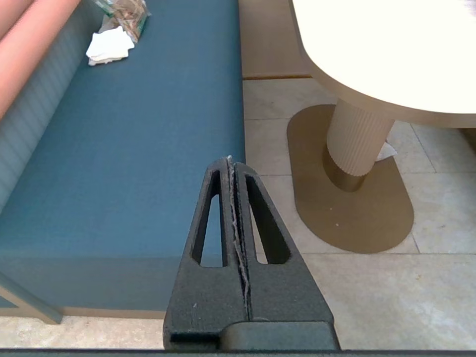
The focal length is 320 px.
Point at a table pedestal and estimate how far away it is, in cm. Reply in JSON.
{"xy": [353, 206], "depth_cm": 105.9}
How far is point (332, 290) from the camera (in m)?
0.900
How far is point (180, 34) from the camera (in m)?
1.013
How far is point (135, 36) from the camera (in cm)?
102.8
